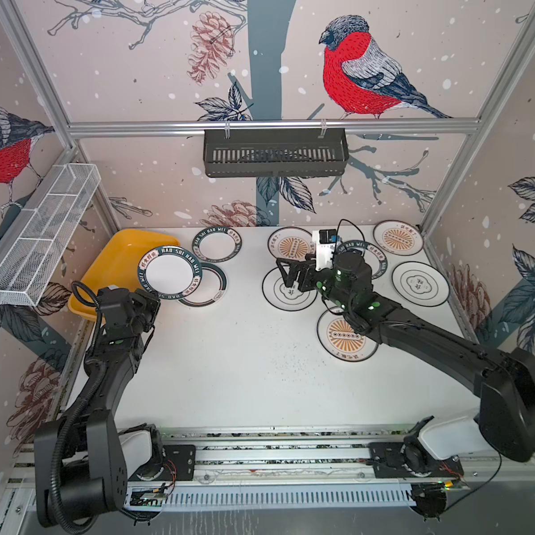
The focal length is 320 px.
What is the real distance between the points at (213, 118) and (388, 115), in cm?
51.0
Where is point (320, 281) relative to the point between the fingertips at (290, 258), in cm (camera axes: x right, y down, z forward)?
5.2, 5.1, -10.3
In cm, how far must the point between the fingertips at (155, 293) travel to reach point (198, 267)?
14.4
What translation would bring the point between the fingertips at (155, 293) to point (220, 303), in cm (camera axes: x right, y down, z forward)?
16.0, 4.7, 13.4
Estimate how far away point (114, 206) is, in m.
1.184
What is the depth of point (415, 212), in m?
1.212
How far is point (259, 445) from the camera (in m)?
0.781
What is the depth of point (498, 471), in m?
0.695
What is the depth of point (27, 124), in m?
0.814
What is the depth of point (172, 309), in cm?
101.5
